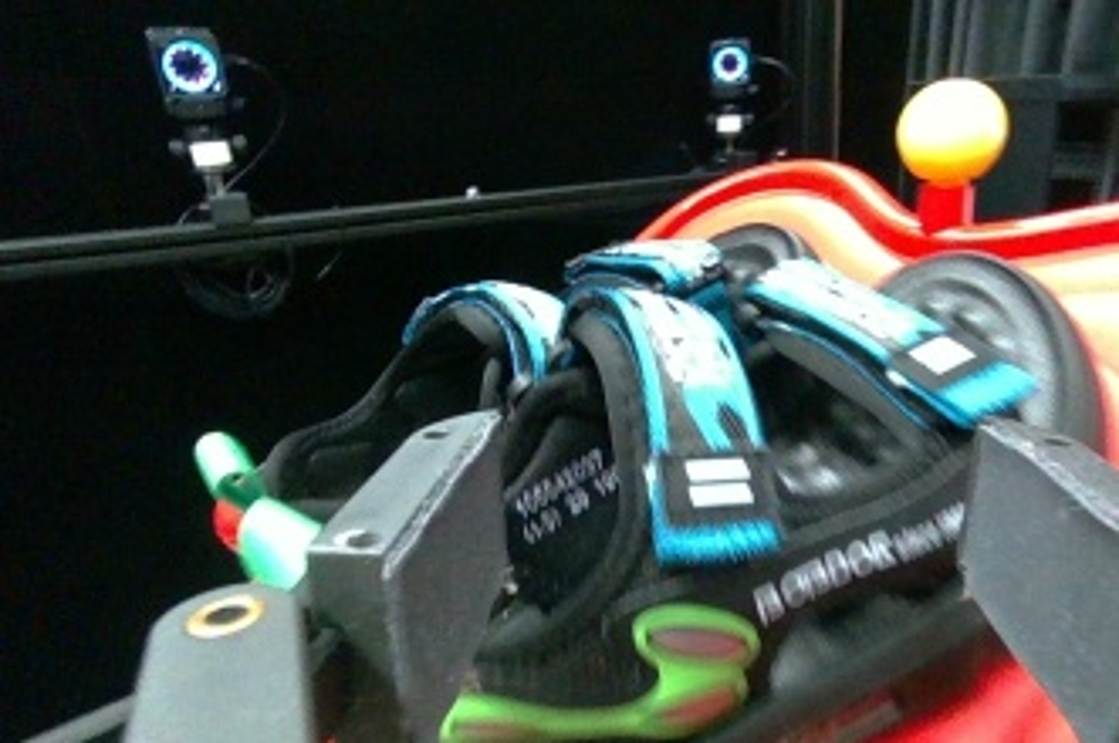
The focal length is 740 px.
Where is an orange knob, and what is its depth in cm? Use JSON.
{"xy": [951, 130], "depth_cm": 23.2}
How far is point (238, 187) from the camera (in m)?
0.985
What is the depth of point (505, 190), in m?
1.190
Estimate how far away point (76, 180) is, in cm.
90.4
